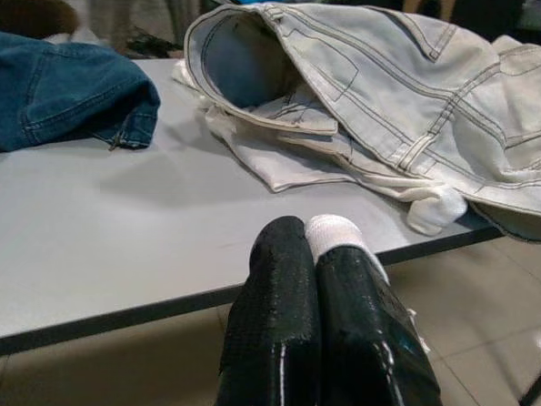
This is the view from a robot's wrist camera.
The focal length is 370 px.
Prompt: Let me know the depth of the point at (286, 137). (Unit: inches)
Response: 14.0

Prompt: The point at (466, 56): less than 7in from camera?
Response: No

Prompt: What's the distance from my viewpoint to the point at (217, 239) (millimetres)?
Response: 290

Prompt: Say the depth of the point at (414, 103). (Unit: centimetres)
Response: 36.6

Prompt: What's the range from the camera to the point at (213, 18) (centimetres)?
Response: 35.6

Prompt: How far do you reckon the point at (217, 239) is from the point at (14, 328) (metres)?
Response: 0.138

